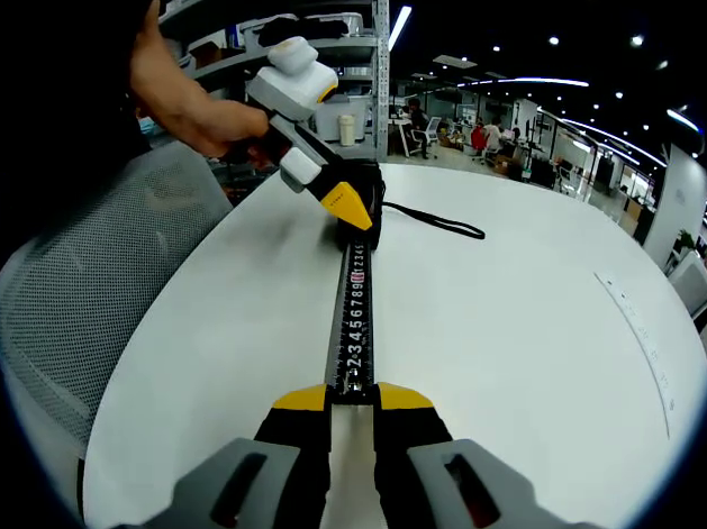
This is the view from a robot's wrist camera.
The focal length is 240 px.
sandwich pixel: Not found
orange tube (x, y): Not in this picture
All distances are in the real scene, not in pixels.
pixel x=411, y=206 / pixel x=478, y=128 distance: 5.093 m
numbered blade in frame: Yes
